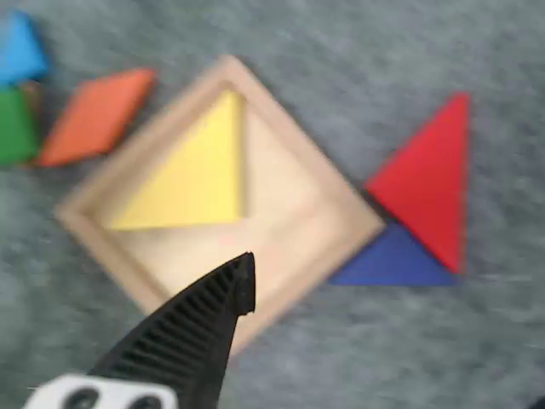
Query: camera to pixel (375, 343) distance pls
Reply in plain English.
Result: It's roughly 220 mm from the lens.
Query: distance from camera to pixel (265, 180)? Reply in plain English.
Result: The camera is 220 mm from pixel (265, 180).
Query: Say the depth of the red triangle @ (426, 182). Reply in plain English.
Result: Approximately 207 mm.
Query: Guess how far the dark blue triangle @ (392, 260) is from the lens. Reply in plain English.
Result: Depth: 208 mm.
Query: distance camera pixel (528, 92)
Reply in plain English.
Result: Somewhere near 208 mm.
